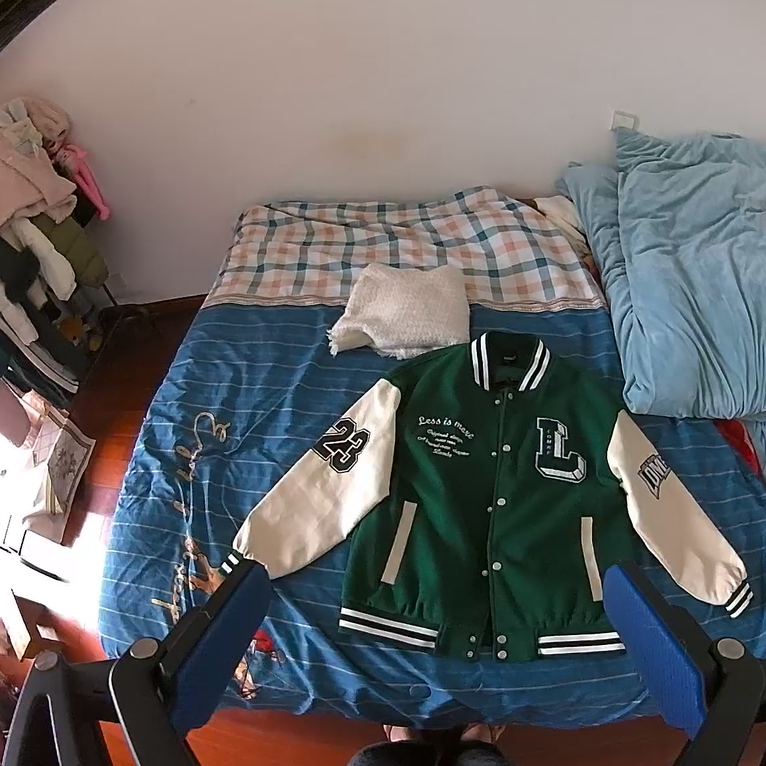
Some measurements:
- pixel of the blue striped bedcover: <247, 417>
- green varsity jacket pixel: <490, 495>
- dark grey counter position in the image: not found
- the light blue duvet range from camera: 77.1 cm
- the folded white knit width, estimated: 30.7 cm
